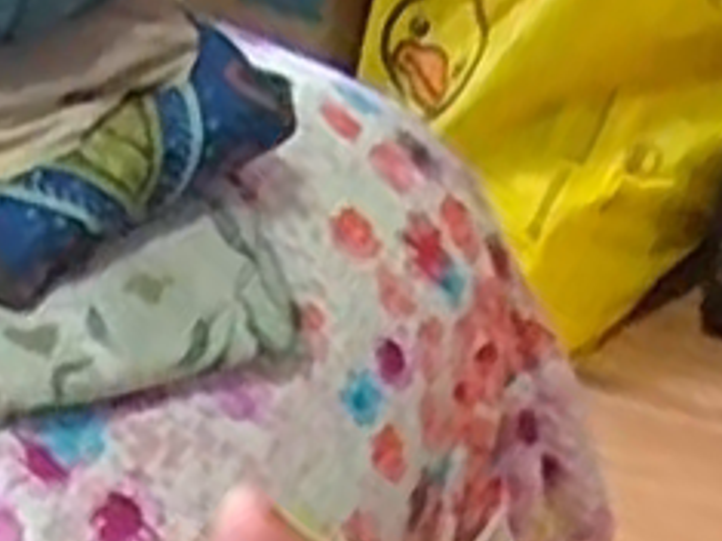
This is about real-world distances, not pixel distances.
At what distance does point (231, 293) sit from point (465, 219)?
0.205m

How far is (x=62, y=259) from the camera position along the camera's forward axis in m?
0.702

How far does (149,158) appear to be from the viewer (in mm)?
716

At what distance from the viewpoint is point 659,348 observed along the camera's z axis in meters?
1.521

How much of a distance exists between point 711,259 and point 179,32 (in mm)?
819

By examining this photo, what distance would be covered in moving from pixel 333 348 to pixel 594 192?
70.9 cm

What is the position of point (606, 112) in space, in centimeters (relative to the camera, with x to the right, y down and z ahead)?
(20.7, -13.3, 151.6)

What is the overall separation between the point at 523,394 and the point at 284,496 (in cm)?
27.8

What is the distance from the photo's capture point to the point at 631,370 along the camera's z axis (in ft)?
4.964

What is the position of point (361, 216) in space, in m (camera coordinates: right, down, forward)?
(0.000, -0.025, 0.838)

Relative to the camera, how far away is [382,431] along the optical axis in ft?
2.606

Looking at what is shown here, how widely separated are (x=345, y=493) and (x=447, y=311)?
0.414ft

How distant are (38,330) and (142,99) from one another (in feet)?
0.353

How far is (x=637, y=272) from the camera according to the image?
1505 mm

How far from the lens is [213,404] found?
2.359 ft

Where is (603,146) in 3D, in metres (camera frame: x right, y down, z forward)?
(0.209, -0.107, 1.546)

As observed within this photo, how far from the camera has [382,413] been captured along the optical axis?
0.797m

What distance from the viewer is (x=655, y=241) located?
1.485 meters
